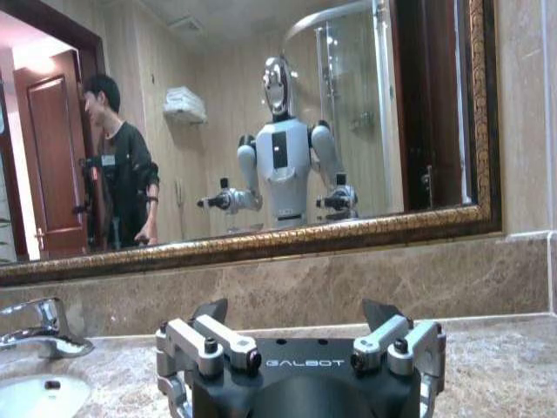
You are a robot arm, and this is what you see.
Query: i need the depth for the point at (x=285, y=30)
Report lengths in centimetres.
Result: Its depth is about 293 cm.
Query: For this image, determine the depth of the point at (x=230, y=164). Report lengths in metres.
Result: About 3.06 m.
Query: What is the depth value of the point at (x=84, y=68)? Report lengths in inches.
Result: It's about 85 in away.
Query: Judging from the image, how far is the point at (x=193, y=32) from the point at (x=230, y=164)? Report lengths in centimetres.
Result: I'd say 102 cm.
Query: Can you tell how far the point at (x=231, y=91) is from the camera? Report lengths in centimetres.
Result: I'd say 305 cm.
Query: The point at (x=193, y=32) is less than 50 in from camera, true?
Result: no
